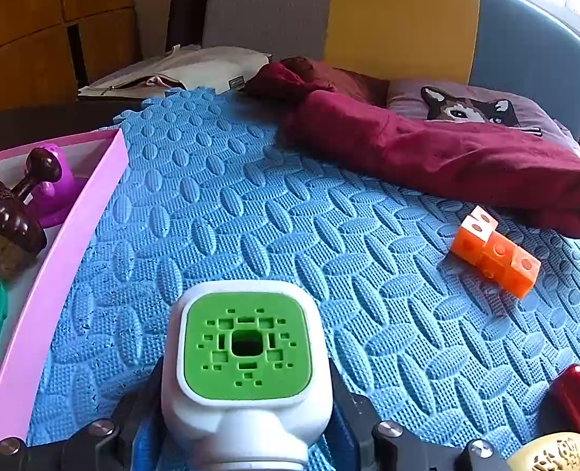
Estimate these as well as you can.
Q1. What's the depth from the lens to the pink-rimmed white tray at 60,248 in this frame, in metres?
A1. Approximately 0.123 metres.

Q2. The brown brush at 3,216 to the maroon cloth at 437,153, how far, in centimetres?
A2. Approximately 28.6 centimetres.

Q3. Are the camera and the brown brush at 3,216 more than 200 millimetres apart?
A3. No.

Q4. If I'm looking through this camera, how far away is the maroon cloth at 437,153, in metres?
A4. Approximately 0.234 metres.

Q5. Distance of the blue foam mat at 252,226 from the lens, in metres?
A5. Approximately 0.188 metres.

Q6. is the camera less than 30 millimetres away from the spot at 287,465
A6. No.

